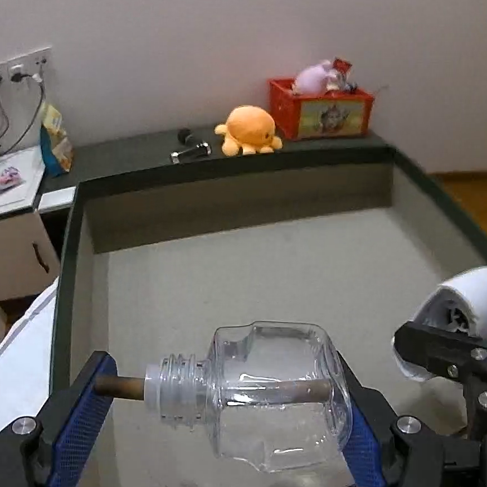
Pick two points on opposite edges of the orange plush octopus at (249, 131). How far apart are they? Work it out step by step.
Real size ≈ 16.7 cm
Edge pixels: (221, 141), (275, 122)
Size in the image = sqrt((275 - 221)^2 + (141 - 122)^2) = 57 px
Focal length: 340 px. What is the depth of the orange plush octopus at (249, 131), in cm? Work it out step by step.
Depth = focal length * real size / size in the image = 340 * 16.7 / 57 = 99.6 cm
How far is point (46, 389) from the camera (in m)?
0.189
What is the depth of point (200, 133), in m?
1.094
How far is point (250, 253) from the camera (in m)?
0.261
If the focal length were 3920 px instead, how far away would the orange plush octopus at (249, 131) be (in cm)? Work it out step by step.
Depth = focal length * real size / size in the image = 3920 * 16.7 / 57 = 1148.5 cm
